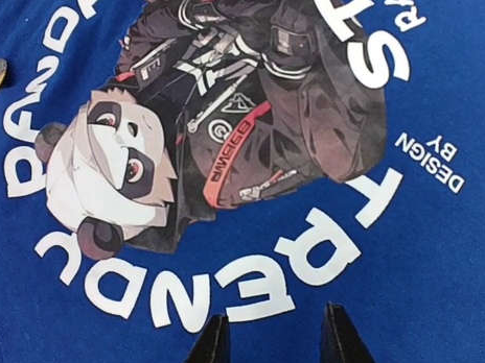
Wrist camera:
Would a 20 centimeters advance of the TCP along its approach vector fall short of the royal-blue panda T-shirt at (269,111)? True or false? False
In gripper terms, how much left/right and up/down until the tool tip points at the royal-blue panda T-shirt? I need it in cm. 0.3 centimeters to the right and 3.1 centimeters up
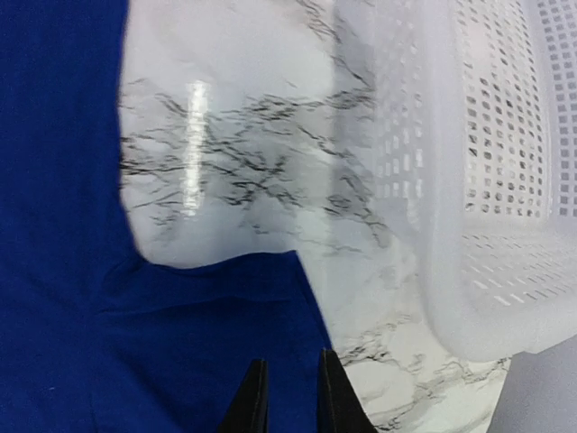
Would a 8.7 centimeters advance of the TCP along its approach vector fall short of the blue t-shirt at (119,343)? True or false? False
